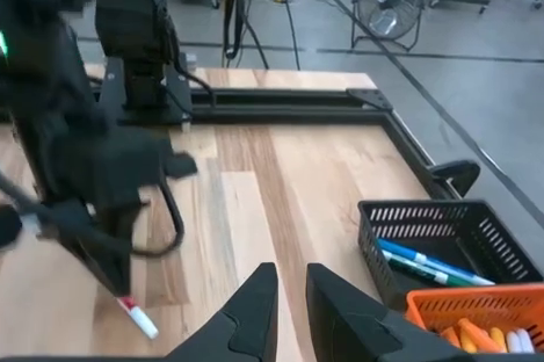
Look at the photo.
Is there more horizontal room between the marker at (399,250) and the right edge of the photo than between it and the left edge?
1) no
2) yes
Answer: 1)
Measuring the marker at (399,250)'s sideways offset from the gripper along the camera's right-to-left axis, is it positive or negative?
1) positive
2) negative
Answer: 2)
